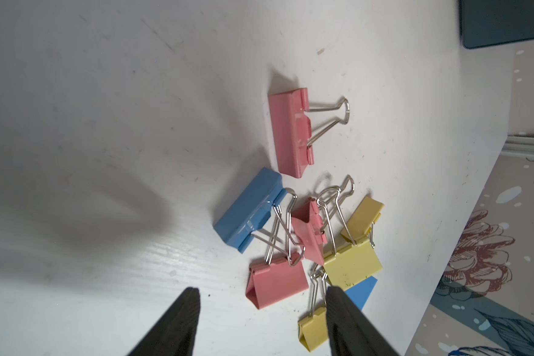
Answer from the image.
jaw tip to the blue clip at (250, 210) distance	4.5 cm
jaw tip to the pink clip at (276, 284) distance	7.1 cm
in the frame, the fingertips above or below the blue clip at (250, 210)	below
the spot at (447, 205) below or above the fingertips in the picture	above
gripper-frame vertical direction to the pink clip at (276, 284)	down
